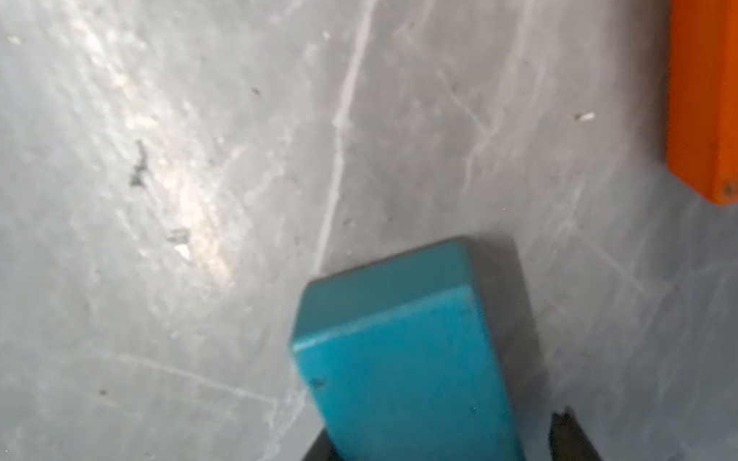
Estimate the distance from the camera to the blue block @ (x=412, y=345). Round it.
=> 8 cm
From where this photo was taken, how far away is the grey worktop @ (x=75, y=196)? Round it.
=> 9 cm
which one closer to camera, the spot at pixel (x=270, y=425) or the spot at pixel (x=703, y=11)?
=> The spot at pixel (x=703, y=11)
